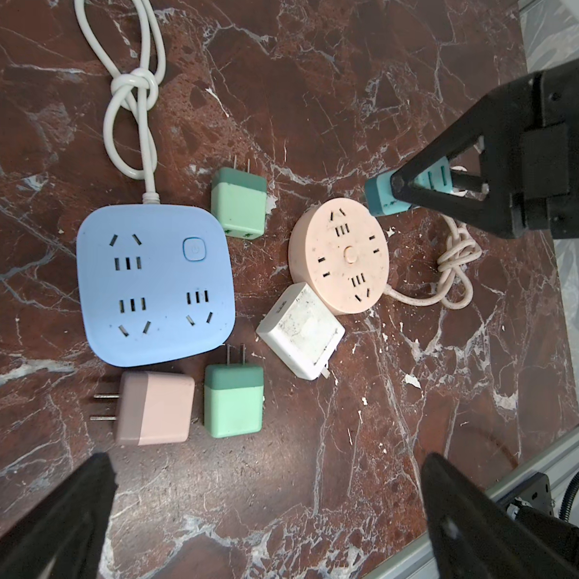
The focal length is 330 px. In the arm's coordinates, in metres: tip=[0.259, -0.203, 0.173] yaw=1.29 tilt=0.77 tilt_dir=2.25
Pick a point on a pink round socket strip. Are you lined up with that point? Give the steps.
Pink round socket strip: pixel (338, 256)
Where the gripper would land if it went straight down: (163, 399)
Offset right in the picture ≈ 0.148 m
Offset up in the picture ≈ 0.105 m
Picture right, in the arm's axes = (cos(yaw), sin(yaw)) = (cos(1.29), sin(1.29)) = (0.277, 0.961)
Picture up, in the arm's axes = (-sin(yaw), cos(yaw)) = (-0.961, 0.277)
Move = offset right · picture right + offset up · picture up = 0.148 · (0.277, 0.961) + 0.105 · (-0.961, 0.277) = (-0.060, 0.171) m
New position = tip + move = (0.259, -0.203) + (-0.060, 0.171) = (0.199, -0.032) m
Length of the move = √((-0.060)² + 0.171²) = 0.181 m
Lined up (within 0.02 m)? 0.181 ≥ 0.02, so no
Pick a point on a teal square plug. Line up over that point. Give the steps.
Teal square plug: pixel (379, 198)
Where the gripper would land if it went straight down: (163, 399)
Offset right in the picture ≈ 0.129 m
Offset up in the picture ≈ 0.129 m
Picture right, in the arm's axes = (cos(yaw), sin(yaw)) = (cos(1.29), sin(1.29)) = (0.277, 0.961)
Picture up, in the arm's axes = (-sin(yaw), cos(yaw)) = (-0.961, 0.277)
Move = offset right · picture right + offset up · picture up = 0.129 · (0.277, 0.961) + 0.129 · (-0.961, 0.277) = (-0.088, 0.160) m
New position = tip + move = (0.259, -0.203) + (-0.088, 0.160) = (0.171, -0.043) m
Length of the move = √((-0.088)² + 0.160²) = 0.183 m
Already lined up (within 0.02 m)? 0.183 ≥ 0.02, so no
